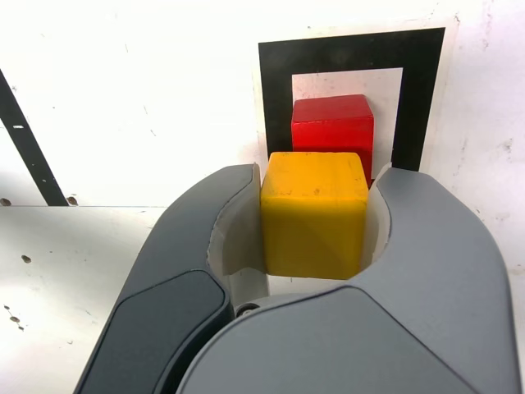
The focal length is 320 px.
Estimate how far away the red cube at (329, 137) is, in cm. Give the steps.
Real size ~ 3.8 cm
Edge pixels: (292, 136), (372, 140)
Apparent size = sqrt((372 - 292)**2 + (140 - 136)**2) = 80 px
Distance from the camera = focal length * real size / apparent size = 320 * 3.8 / 80 = 15.2 cm
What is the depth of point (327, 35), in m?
0.172
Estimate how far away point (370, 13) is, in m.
0.164
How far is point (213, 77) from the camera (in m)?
0.192
